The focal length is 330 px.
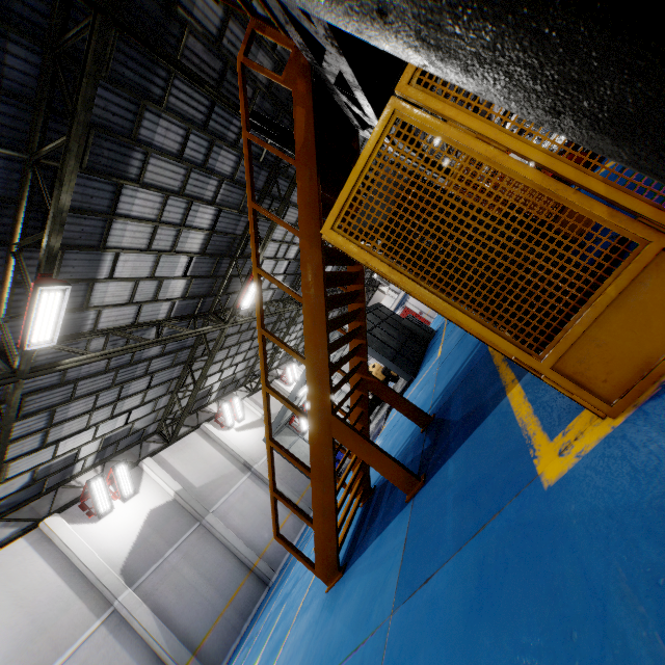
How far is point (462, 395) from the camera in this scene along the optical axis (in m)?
5.60

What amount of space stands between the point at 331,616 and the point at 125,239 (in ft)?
32.4

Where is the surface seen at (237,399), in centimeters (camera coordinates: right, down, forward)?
(-607, 428, 2123)

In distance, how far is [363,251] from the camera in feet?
7.78

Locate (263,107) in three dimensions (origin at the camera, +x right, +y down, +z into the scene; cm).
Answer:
(-221, -721, 1066)

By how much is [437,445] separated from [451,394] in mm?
1616

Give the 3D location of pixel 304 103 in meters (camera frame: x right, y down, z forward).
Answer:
(-0.35, -2.89, 4.20)

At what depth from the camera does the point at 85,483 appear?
12742 mm

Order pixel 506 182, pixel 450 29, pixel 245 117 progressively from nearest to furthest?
1. pixel 450 29
2. pixel 245 117
3. pixel 506 182

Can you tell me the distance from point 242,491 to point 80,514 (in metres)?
6.77

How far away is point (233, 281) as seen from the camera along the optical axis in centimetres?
1523

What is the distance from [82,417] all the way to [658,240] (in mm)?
15449

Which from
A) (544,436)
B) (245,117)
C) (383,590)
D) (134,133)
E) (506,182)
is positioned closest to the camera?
(544,436)

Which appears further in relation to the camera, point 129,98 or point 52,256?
point 129,98

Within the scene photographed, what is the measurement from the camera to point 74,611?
1050 cm

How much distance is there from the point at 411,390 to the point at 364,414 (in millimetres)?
6627

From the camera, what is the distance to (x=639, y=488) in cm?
158

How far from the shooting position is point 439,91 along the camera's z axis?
20.0 m

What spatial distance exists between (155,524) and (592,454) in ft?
53.9

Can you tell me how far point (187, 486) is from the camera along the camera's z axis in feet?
52.0

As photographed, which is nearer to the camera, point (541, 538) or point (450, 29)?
point (450, 29)

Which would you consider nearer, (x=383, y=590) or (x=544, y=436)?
(x=544, y=436)

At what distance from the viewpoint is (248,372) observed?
24.1m
